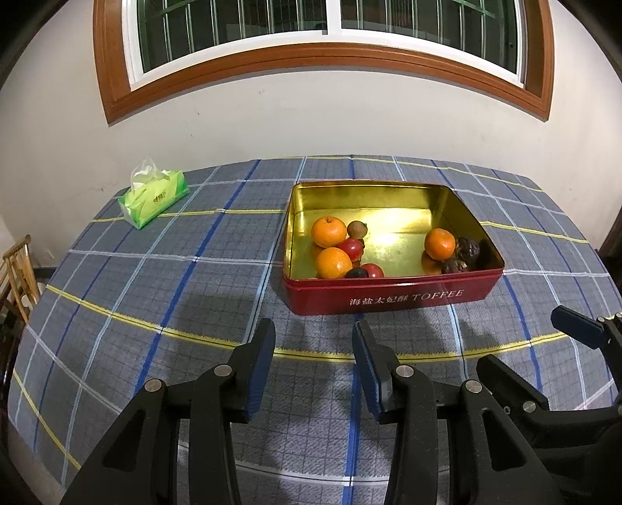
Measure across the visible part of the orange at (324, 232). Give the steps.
Physical span ~ 4.2 cm
Opposite edges: (311, 237), (345, 226)
Span in the image = sqrt((345 - 311)**2 + (237 - 226)**2) = 36 px
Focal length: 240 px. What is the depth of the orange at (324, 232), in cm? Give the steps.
Distance from the camera = focal length * physical span / span in the image = 240 * 4.2 / 36 = 28.0 cm
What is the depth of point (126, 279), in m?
0.277
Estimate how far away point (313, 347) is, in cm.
20.9
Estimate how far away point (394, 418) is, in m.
0.063
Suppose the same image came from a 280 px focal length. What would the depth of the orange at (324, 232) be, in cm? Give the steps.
Distance from the camera = focal length * physical span / span in the image = 280 * 4.2 / 36 = 32.7 cm
